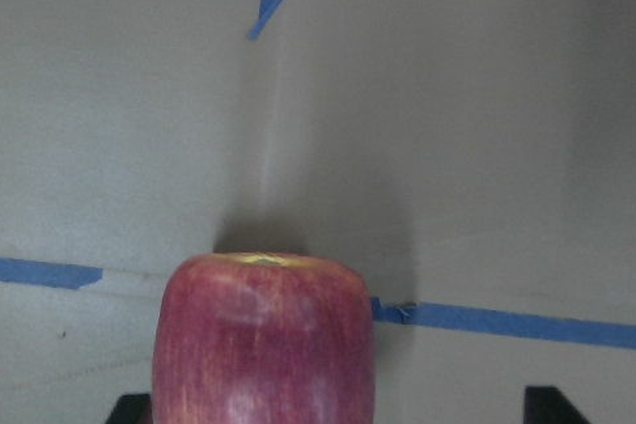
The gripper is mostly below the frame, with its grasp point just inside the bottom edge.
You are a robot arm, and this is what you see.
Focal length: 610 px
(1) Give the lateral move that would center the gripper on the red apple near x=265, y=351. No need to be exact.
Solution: 2 centimetres to the left
